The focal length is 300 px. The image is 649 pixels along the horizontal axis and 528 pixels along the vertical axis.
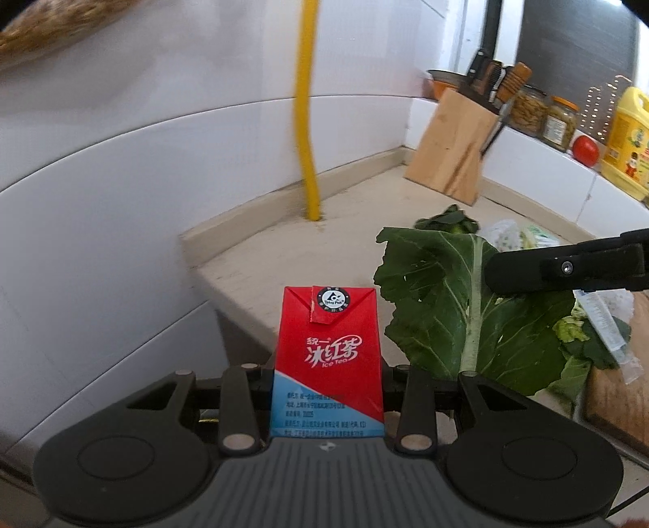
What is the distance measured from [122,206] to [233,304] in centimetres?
15.2

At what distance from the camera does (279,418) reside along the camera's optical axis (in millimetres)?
87

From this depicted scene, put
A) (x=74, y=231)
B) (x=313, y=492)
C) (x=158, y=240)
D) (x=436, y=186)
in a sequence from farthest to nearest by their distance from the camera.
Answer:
(x=436, y=186) → (x=158, y=240) → (x=74, y=231) → (x=313, y=492)

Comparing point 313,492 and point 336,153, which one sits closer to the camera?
point 313,492

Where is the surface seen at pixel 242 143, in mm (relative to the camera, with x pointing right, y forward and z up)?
(-97, 317, 157)

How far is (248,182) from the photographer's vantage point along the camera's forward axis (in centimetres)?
35.5

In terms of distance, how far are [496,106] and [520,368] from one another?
497 mm

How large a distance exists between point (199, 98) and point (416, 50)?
521 millimetres

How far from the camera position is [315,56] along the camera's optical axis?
12.66 inches

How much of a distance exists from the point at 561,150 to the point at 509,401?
0.680m

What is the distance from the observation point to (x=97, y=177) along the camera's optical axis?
0.196 meters

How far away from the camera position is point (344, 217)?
17.43 inches

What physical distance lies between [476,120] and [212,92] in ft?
1.462

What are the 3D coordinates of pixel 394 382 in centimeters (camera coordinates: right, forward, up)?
(2.3, 9.9, -3.5)

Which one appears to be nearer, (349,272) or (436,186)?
(349,272)

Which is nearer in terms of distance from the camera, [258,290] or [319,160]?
[258,290]

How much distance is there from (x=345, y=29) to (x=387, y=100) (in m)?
0.208

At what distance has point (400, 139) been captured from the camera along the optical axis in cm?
64.4

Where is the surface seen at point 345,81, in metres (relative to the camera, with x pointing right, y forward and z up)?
(0.031, 0.396, 0.308)

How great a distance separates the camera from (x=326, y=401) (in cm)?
9.0

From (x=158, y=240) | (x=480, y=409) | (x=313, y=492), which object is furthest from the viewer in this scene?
(x=158, y=240)

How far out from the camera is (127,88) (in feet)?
0.574

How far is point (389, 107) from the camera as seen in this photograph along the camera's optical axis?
534 millimetres
